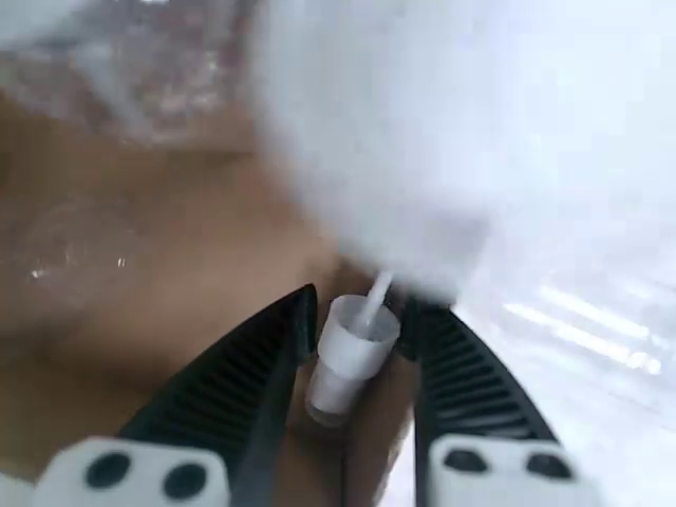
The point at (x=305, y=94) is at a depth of 165 mm.
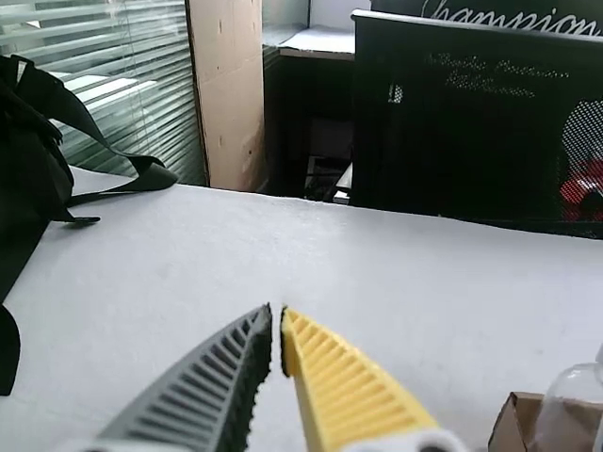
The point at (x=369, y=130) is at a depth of 592 mm.
